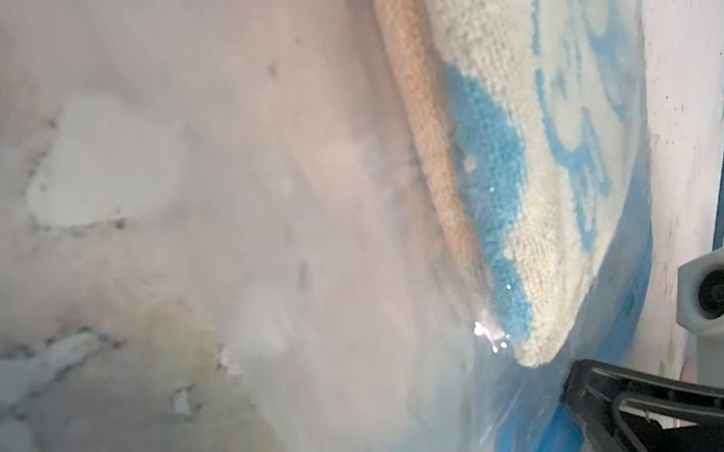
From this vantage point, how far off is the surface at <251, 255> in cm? Roughly 10.7cm
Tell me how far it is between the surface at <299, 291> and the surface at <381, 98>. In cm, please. Roughly 4.3cm
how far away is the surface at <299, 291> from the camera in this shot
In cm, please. Roughly 11.5cm
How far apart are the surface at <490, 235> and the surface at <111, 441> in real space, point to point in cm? Roughly 8.2cm
